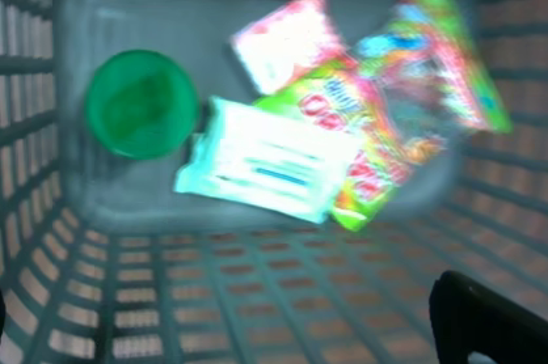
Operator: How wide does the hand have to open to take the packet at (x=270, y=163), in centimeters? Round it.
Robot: 7 cm
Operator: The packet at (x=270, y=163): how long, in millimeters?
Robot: 125 mm
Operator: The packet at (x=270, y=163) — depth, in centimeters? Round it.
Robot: 34 cm
